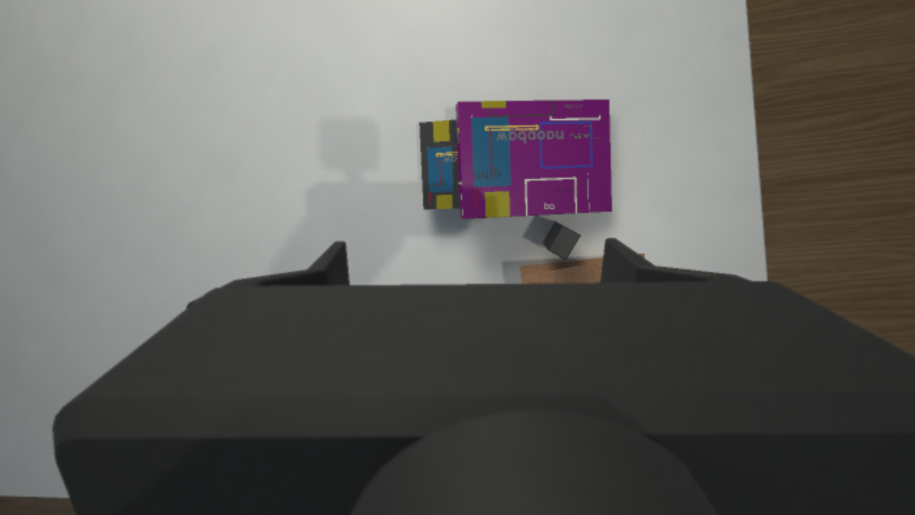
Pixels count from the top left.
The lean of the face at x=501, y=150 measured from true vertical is 73°.
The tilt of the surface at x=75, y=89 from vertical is 90°.
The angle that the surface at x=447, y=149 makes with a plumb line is 90°.
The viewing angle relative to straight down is 12°.
